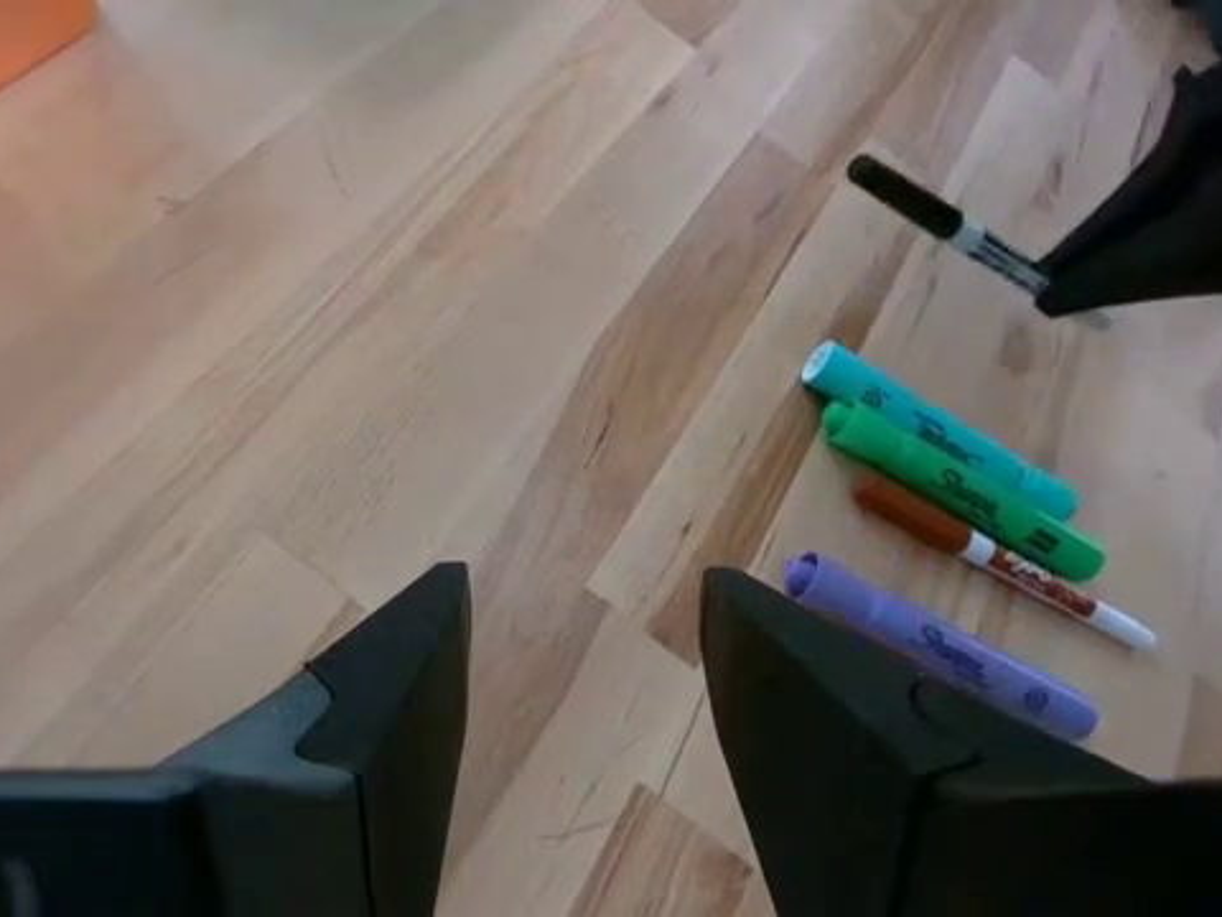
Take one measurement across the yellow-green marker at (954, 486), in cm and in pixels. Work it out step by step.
Actual span ≈ 12.4 cm
Edges: (825, 410), (1099, 571)
Span in pixels = sqrt((1099 - 825)^2 + (571 - 410)^2) = 318 px
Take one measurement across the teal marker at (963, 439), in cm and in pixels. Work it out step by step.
Actual span ≈ 12.2 cm
Edges: (811, 359), (1076, 500)
Span in pixels = sqrt((1076 - 811)^2 + (500 - 359)^2) = 300 px
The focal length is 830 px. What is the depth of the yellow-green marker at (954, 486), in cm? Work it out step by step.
Distance = focal length * actual span / span in pixels = 830 * 12.4 / 318 = 32.4 cm
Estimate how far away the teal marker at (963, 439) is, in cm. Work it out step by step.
Distance = focal length * actual span / span in pixels = 830 * 12.2 / 300 = 33.8 cm
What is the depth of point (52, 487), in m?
0.223
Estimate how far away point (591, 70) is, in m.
0.351
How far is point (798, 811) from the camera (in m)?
0.079
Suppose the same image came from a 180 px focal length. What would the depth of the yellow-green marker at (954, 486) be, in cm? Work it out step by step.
Distance = focal length * actual span / span in pixels = 180 * 12.4 / 318 = 7.0 cm
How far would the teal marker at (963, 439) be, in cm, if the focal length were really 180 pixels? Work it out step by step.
Distance = focal length * actual span / span in pixels = 180 * 12.2 / 300 = 7.3 cm
